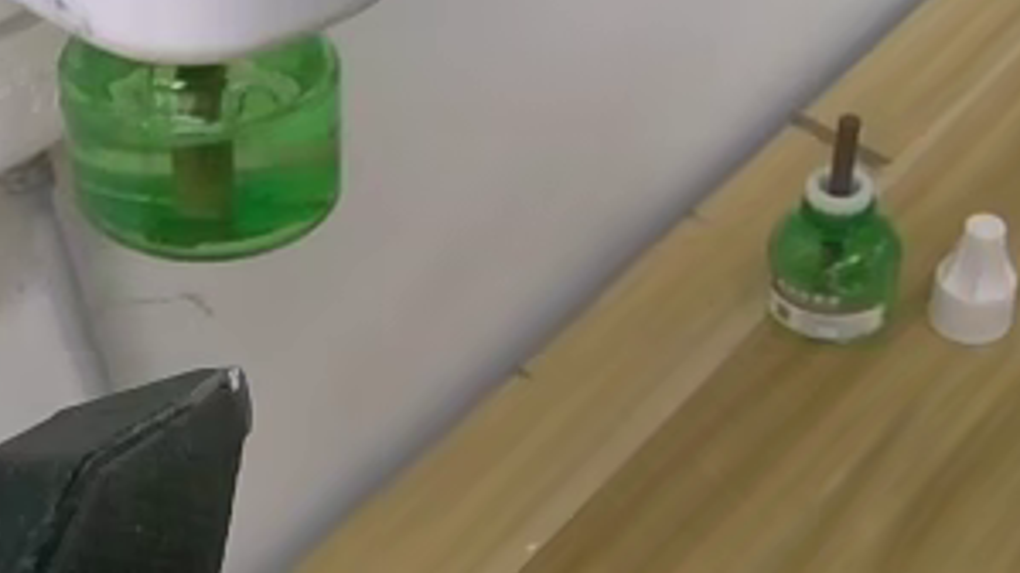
The longest visible dimension of the white cap located at [973, 281] is 43 mm.
Measured in 3D, the distance from the white cap located at [973, 281] to the green liquid bottle located at [199, 148] is 288 mm.
The real width of the white cap located at [973, 281] is roughly 26 mm.
Of the green liquid bottle located at [199, 148] and the white cap located at [973, 281], the more distant from the viewpoint is the white cap.
